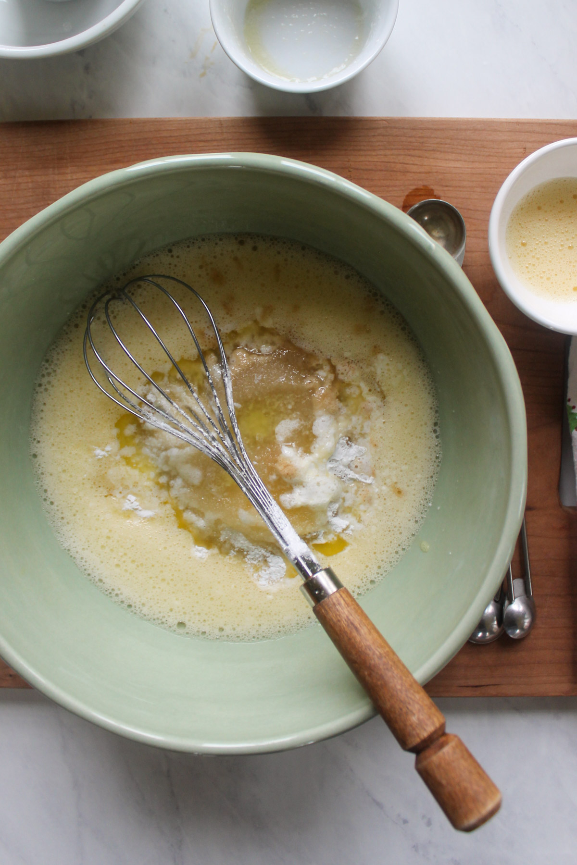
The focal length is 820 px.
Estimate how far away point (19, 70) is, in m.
0.41
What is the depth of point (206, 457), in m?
0.41
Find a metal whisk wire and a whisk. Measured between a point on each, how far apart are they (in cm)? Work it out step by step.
Metal whisk wire: pixel (187, 417), depth ≈ 40.8 cm
Whisk: pixel (318, 581), depth ≈ 34.6 cm
Difference in the image plane ≈ 9.4 cm
Depth difference = 40.8 − 34.6 = 6.2 cm
Total distance = √(difference in the image plane² + depth difference²) = √(9.4² + 6.2²) = 11.3 cm
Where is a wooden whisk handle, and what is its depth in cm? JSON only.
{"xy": [410, 714], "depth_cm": 31.7}
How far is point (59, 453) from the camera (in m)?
0.41
